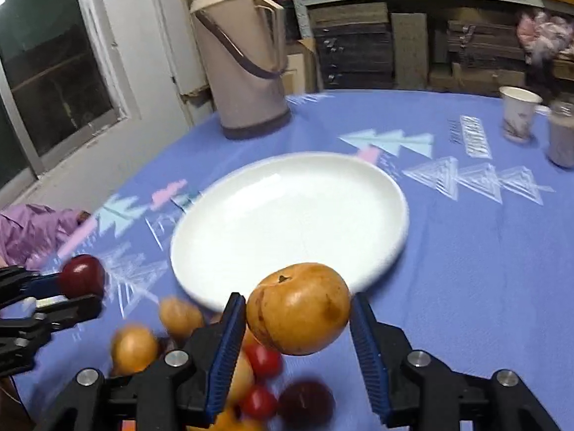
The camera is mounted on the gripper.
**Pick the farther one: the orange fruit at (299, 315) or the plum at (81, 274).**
the plum

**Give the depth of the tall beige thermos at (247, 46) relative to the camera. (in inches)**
20.0 inches

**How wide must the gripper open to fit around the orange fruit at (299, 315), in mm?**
41 millimeters

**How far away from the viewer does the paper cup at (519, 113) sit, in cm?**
38.0 centimeters

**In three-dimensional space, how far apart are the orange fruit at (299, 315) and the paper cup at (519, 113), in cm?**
50.8 centimeters

